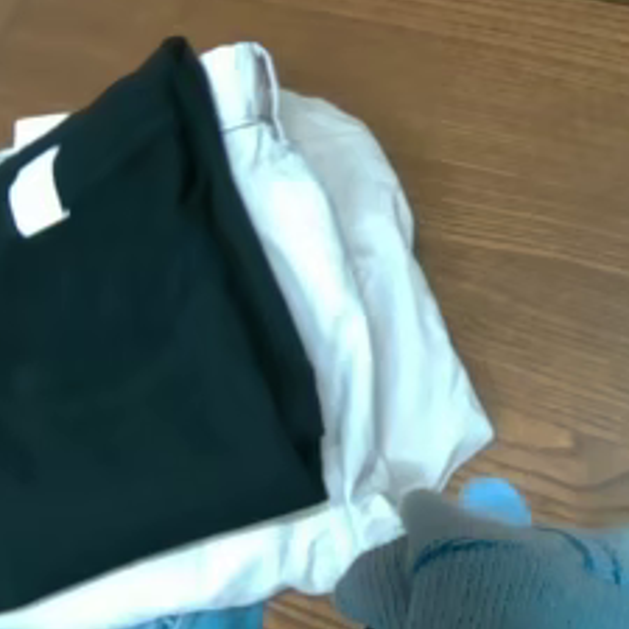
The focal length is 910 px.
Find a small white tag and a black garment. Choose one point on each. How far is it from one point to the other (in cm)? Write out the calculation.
Small white tag: pixel (34, 199), depth ≈ 39.5 cm
Black garment: pixel (110, 429), depth ≈ 37.4 cm
Offset in the image plane ≈ 10.6 cm
Depth offset = 39.5 − 37.4 = 2.1 cm
Distance = √(offset in the image plane² + depth offset²) = √(10.6² + 2.1²) = 10.8 cm
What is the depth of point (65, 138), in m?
0.397
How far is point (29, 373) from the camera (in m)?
0.392
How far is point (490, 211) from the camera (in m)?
0.505
